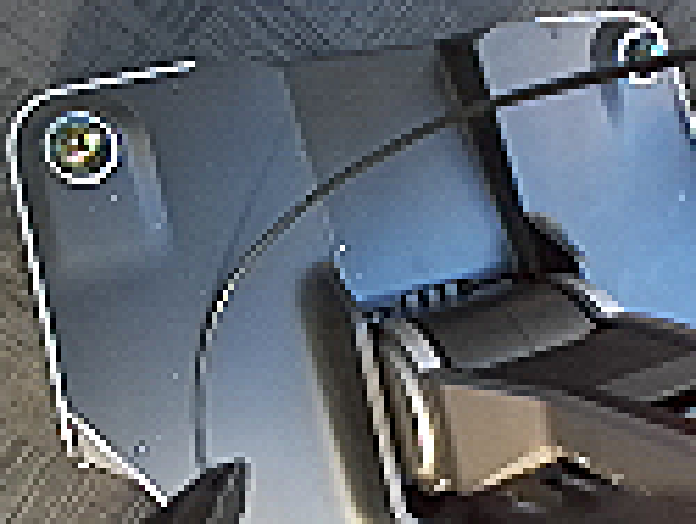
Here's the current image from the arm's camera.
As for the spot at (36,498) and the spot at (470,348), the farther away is the spot at (36,498).
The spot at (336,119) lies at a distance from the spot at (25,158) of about 10.5 inches.
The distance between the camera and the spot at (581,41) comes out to 20.7 inches.
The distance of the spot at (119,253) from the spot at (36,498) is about 17.3 inches.
